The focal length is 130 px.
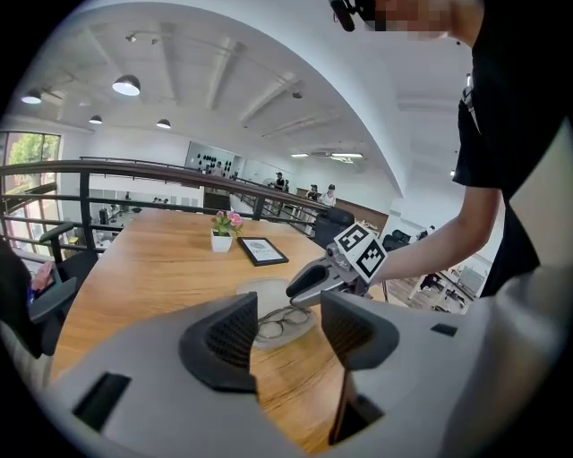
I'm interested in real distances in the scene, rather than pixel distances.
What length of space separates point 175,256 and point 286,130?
5299 millimetres

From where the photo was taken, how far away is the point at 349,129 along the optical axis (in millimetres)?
3025

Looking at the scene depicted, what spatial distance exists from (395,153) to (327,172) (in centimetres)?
337.8

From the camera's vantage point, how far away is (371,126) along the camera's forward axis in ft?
4.549

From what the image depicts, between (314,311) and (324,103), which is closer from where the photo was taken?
(314,311)

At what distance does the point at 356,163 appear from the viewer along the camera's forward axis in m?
4.498

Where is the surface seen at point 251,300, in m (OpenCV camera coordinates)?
(-0.025, 0.051, 0.086)

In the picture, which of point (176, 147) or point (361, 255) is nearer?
point (361, 255)

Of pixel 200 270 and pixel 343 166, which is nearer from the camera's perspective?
pixel 200 270

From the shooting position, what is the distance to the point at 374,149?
176.7cm

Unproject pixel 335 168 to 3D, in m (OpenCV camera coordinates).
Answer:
(1.957, -2.396, 5.090)

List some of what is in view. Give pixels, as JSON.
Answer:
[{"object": "glasses", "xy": [282, 320]}]

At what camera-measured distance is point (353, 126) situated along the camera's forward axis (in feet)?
4.679

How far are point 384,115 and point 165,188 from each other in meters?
6.094

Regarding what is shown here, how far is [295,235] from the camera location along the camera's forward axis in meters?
0.912

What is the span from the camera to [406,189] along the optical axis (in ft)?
11.001

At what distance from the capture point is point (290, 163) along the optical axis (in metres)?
5.603

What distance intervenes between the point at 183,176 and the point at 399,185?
405.9cm
